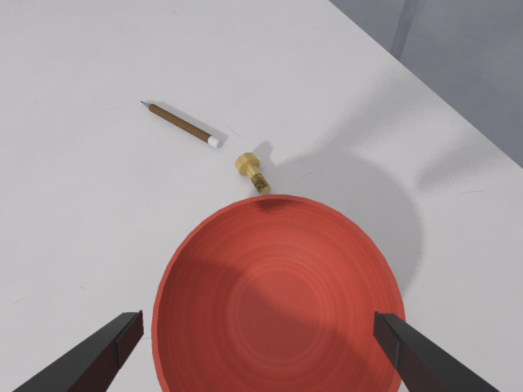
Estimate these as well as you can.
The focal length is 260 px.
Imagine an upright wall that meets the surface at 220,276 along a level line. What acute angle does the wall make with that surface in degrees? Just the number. 44
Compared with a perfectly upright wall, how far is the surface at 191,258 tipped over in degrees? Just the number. 19
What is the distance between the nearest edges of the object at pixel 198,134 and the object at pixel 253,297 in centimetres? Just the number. 8.9
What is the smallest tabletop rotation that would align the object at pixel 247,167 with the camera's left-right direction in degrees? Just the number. 61
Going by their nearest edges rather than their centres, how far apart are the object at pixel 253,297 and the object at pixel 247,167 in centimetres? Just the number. 3.0
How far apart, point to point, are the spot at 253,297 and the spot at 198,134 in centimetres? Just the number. 14.9
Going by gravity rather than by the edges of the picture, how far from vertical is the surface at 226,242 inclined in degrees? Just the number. 32
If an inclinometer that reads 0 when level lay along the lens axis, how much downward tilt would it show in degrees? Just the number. 61
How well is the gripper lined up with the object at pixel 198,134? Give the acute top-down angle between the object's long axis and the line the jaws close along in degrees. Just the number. 37
